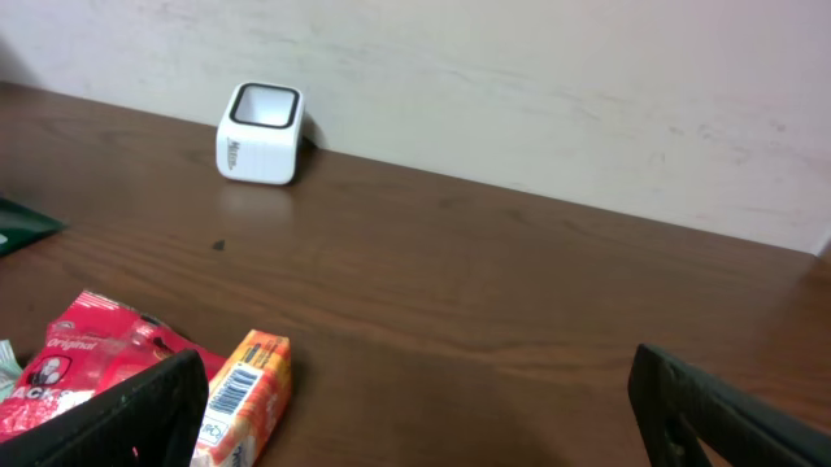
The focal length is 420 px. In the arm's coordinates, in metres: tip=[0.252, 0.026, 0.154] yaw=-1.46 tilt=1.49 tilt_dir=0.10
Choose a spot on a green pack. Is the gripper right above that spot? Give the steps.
Green pack: pixel (27, 226)
Spot straight below the gripper: below the image
Gap right in the image ≈ -0.316 m
Gap up in the image ≈ 0.250 m
Image right, in the arm's axes = (cos(yaw), sin(yaw)) = (cos(-1.46), sin(-1.46)) = (0.111, -0.994)
Image up, in the arm's axes = (-sin(yaw), cos(yaw)) = (0.994, 0.111)
Move = gap right * image right + gap up * image up = -0.316 * (0.111, -0.994) + 0.250 * (0.994, 0.111) = (0.213, 0.342) m
Target = tip + move = (0.252, 0.026) + (0.213, 0.342) = (0.465, 0.368) m
Distance to move = sqrt(0.213^2 + 0.342^2) = 0.403 m
Lined up (within 0.02 m)? 0.403 >= 0.02, so no
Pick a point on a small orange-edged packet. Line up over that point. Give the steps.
Small orange-edged packet: pixel (252, 380)
Spot straight below the gripper: below the image
Gap right in the image ≈ -0.067 m
Gap up in the image ≈ 0.083 m
Image right, in the arm's axes = (cos(yaw), sin(yaw)) = (cos(-1.46), sin(-1.46)) = (0.111, -0.994)
Image up, in the arm's axes = (-sin(yaw), cos(yaw)) = (0.994, 0.111)
Move = gap right * image right + gap up * image up = -0.067 * (0.111, -0.994) + 0.083 * (0.994, 0.111) = (0.075, 0.076) m
Target = tip + move = (0.252, 0.026) + (0.075, 0.076) = (0.327, 0.102) m
Distance to move = sqrt(0.075^2 + 0.076^2) = 0.107 m
Lined up before the move (within 0.02 m)? 0.107 >= 0.02, so no
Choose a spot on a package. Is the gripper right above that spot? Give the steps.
Package: pixel (108, 341)
Spot straight below the gripper: below the image
Gap right in the image ≈ -0.155 m
Gap up in the image ≈ 0.106 m
Image right, in the arm's axes = (cos(yaw), sin(yaw)) = (cos(-1.46), sin(-1.46)) = (0.111, -0.994)
Image up, in the arm's axes = (-sin(yaw), cos(yaw)) = (0.994, 0.111)
Move = gap right * image right + gap up * image up = -0.155 * (0.111, -0.994) + 0.106 * (0.994, 0.111) = (0.088, 0.166) m
Target = tip + move = (0.252, 0.026) + (0.088, 0.166) = (0.340, 0.192) m
Distance to move = sqrt(0.088^2 + 0.166^2) = 0.188 m
Lined up (within 0.02 m)? 0.188 >= 0.02, so no
